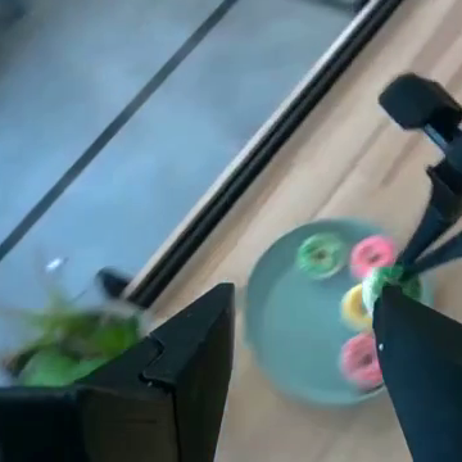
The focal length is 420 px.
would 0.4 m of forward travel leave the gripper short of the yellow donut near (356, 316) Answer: no
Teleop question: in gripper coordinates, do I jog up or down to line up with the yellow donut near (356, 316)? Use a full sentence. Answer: In the end effector's frame, pointing straight at the yellow donut near (356, 316) requires the gripper to move down.
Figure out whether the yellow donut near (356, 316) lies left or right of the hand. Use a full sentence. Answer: To grasp the yellow donut near (356, 316), the jaws have to slide right.
